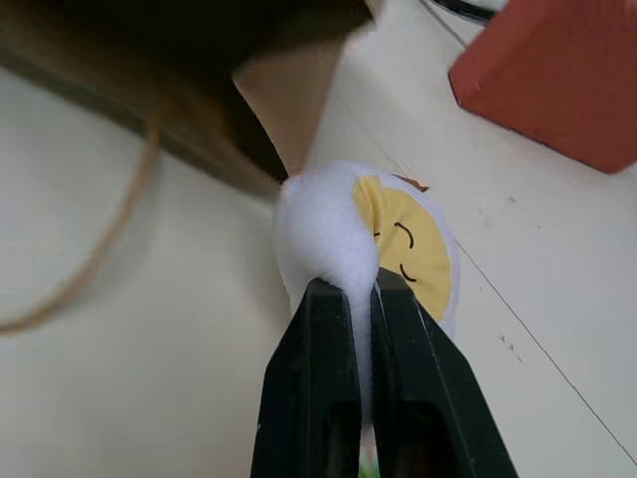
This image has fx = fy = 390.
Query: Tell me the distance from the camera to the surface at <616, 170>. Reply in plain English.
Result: The depth is 411 mm.
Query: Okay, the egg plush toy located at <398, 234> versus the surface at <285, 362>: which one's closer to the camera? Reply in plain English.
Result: Should be the surface at <285, 362>.
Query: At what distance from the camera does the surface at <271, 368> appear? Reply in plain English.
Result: 66 mm.
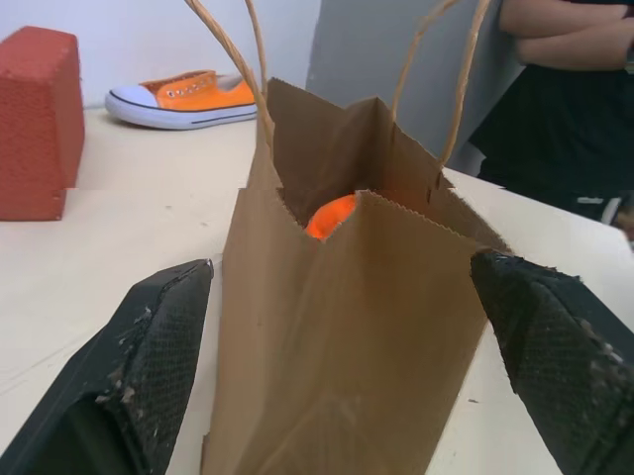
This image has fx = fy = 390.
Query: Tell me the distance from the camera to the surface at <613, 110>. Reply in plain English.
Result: The depth is 834 mm.
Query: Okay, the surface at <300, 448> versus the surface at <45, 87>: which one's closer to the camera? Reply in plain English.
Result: Should be the surface at <300, 448>.
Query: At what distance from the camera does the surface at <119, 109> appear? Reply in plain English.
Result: 501 mm.
